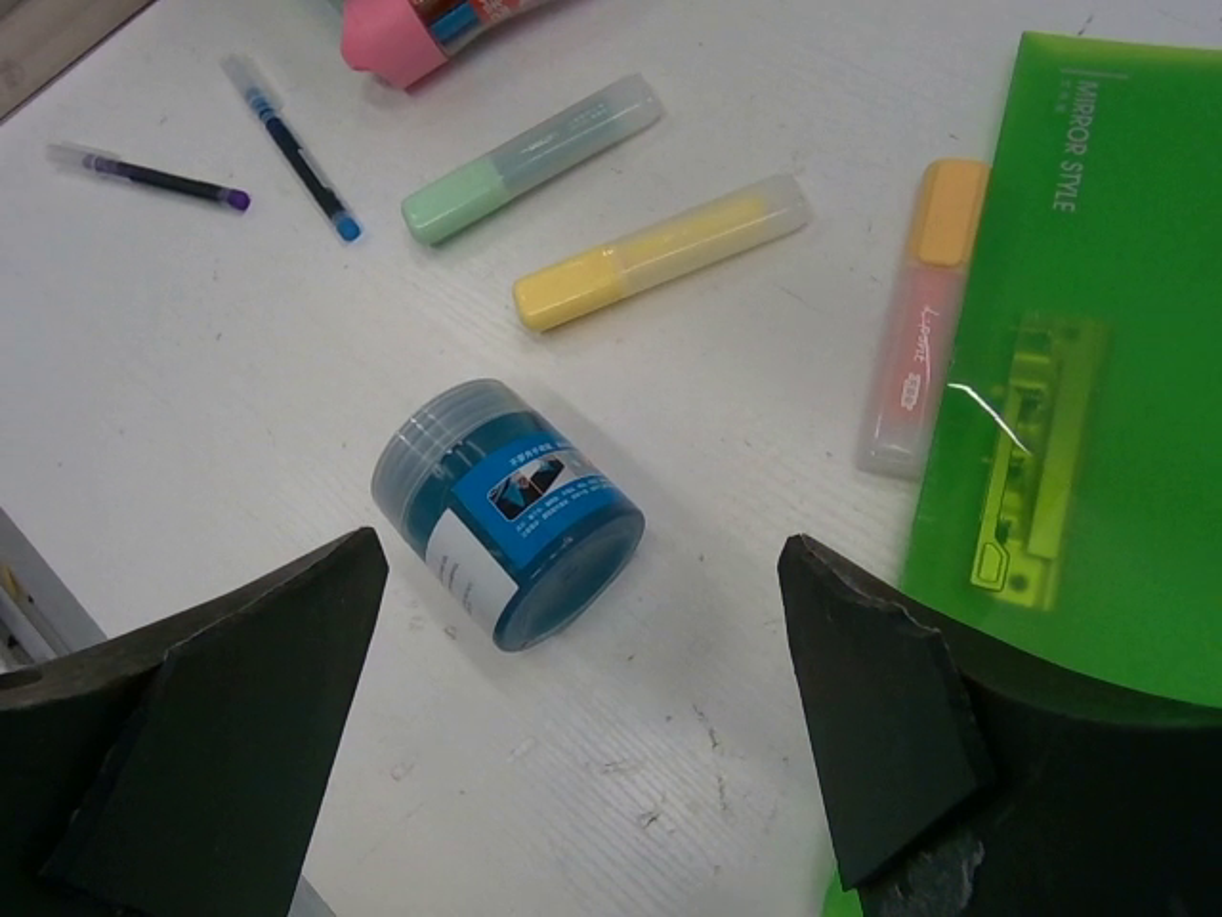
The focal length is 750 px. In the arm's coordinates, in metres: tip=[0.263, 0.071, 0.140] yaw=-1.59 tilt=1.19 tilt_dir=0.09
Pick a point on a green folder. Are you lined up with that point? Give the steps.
Green folder: at (1066, 530)
Spot straight below the gripper: (680, 614)
Gap right in the image: about 0.126 m
Gap up in the image: about 0.023 m
Image right, in the arm's axes = (cos(yaw), sin(yaw)) = (cos(-1.59), sin(-1.59)) = (-0.019, -1.000)
Image up, in the arm's axes = (-sin(yaw), cos(yaw)) = (1.000, -0.019)
Move = gap right * image right + gap up * image up = 0.126 * (-0.019, -1.000) + 0.023 * (1.000, -0.019) = (0.021, -0.126) m
Target = tip + move = (0.263, 0.071) + (0.021, -0.126) = (0.284, -0.055) m
Distance to move = sqrt(0.021^2 + (-0.126)^2) = 0.128 m
Lined up (within 0.02 m)? 0.128 >= 0.02, so no
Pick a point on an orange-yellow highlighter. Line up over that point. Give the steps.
Orange-yellow highlighter: at (770, 209)
Spot straight below the gripper: (680, 614)
Gap right in the image: about 0.039 m
Gap up in the image: about 0.149 m
Image right, in the arm's axes = (cos(yaw), sin(yaw)) = (cos(-1.59), sin(-1.59)) = (-0.019, -1.000)
Image up, in the arm's axes = (-sin(yaw), cos(yaw)) = (1.000, -0.019)
Move = gap right * image right + gap up * image up = 0.039 * (-0.019, -1.000) + 0.149 * (1.000, -0.019) = (0.148, -0.042) m
Target = tip + move = (0.263, 0.071) + (0.148, -0.042) = (0.411, 0.029) m
Distance to move = sqrt(0.148^2 + (-0.042)^2) = 0.154 m
Already lined up (within 0.02 m)? 0.154 >= 0.02, so no
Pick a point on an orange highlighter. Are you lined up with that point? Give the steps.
Orange highlighter: at (905, 400)
Spot straight below the gripper: (680, 614)
Gap right in the image: about 0.081 m
Gap up in the image: about 0.069 m
Image right, in the arm's axes = (cos(yaw), sin(yaw)) = (cos(-1.59), sin(-1.59)) = (-0.019, -1.000)
Image up, in the arm's axes = (-sin(yaw), cos(yaw)) = (1.000, -0.019)
Move = gap right * image right + gap up * image up = 0.081 * (-0.019, -1.000) + 0.069 * (1.000, -0.019) = (0.067, -0.082) m
Target = tip + move = (0.263, 0.071) + (0.067, -0.082) = (0.330, -0.011) m
Distance to move = sqrt(0.067^2 + (-0.082)^2) = 0.106 m
Lined up (within 0.02 m)? 0.106 >= 0.02, so no
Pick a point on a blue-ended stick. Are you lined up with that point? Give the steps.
Blue-ended stick: at (239, 67)
Spot straight below the gripper: (680, 614)
Gap right in the image: about -0.233 m
Gap up in the image: about 0.290 m
Image right, in the arm's axes = (cos(yaw), sin(yaw)) = (cos(-1.59), sin(-1.59)) = (-0.019, -1.000)
Image up, in the arm's axes = (-sin(yaw), cos(yaw)) = (1.000, -0.019)
Move = gap right * image right + gap up * image up = -0.233 * (-0.019, -1.000) + 0.290 * (1.000, -0.019) = (0.294, 0.227) m
Target = tip + move = (0.263, 0.071) + (0.294, 0.227) = (0.557, 0.298) m
Distance to move = sqrt(0.294^2 + 0.227^2) = 0.371 m
Lined up (within 0.02 m)? 0.371 >= 0.02, so no
